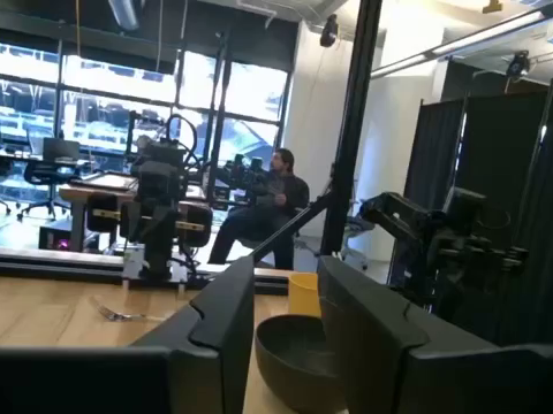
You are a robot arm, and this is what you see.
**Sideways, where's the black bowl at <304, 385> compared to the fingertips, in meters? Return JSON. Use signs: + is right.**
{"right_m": 0.041}

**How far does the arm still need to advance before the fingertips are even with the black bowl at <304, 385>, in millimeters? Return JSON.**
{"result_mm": 207}

